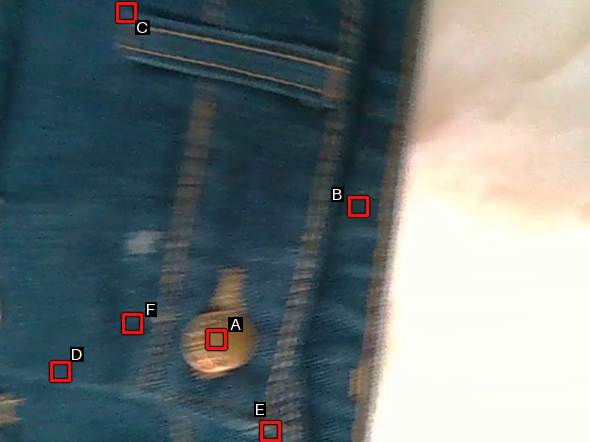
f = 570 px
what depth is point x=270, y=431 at I'd estimate 166 millimeters.
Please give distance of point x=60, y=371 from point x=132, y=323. I'd say 30 millimeters.
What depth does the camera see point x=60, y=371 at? About 172 millimeters.
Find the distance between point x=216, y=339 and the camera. 165 millimeters.
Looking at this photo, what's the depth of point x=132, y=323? Roughly 168 millimeters.
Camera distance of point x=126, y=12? About 159 millimeters.
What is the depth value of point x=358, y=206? 157 millimeters from the camera.
